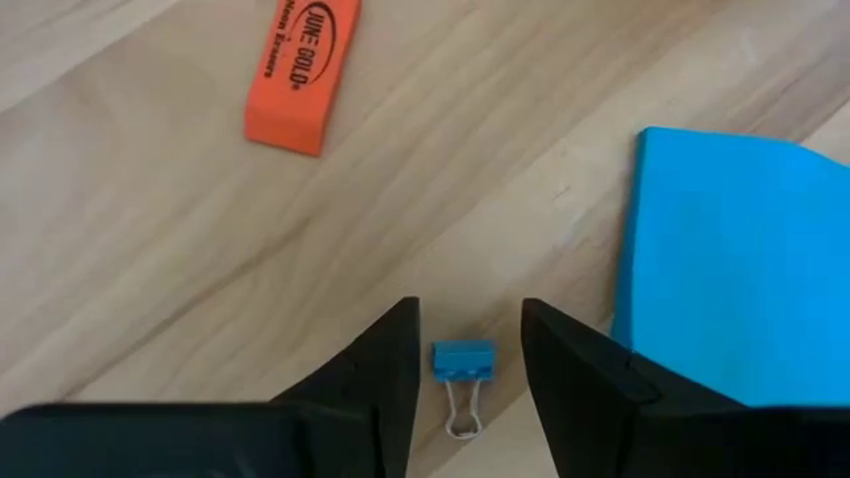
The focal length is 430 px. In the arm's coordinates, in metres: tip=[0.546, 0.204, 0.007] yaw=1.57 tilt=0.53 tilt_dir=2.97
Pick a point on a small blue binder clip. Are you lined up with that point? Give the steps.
Small blue binder clip: pixel (462, 357)
Going straight down, the gripper lands at: (468, 314)
Offset right in the image ≈ -0.002 m
Offset up in the image ≈ -0.010 m
Image right, in the arm's axes = (cos(yaw), sin(yaw)) = (cos(1.57), sin(1.57)) = (0.001, 1.000)
Image up, in the arm's axes = (-sin(yaw), cos(yaw)) = (-1.000, 0.001)
Move = offset right × image right + offset up × image up = -0.002 × (0.001, 1.000) + (-0.010) × (-1.000, 0.001) = (0.010, -0.002) m
Target = tip + move = (0.546, 0.204) + (0.010, -0.002) = (0.556, 0.202) m
Length of the move = √(0.010² + (-0.002)²) = 0.010 m
Lined up (within 0.02 m)? 0.010 < 0.02, so yes
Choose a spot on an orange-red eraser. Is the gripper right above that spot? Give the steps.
Orange-red eraser: pixel (304, 67)
Going straight down, the gripper lands at: (468, 314)
Offset right in the image ≈ -0.042 m
Offset up in the image ≈ 0.061 m
Image right, in the arm's axes = (cos(yaw), sin(yaw)) = (cos(1.57), sin(1.57)) = (0.001, 1.000)
Image up, in the arm's axes = (-sin(yaw), cos(yaw)) = (-1.000, 0.001)
Move = offset right × image right + offset up × image up = -0.042 × (0.001, 1.000) + 0.061 × (-1.000, 0.001) = (-0.061, -0.042) m
Target = tip + move = (0.546, 0.204) + (-0.061, -0.042) = (0.485, 0.162) m
Length of the move = √((-0.061)² + (-0.042)²) = 0.074 m
Lined up (within 0.02 m)? 0.074 ≥ 0.02, so no
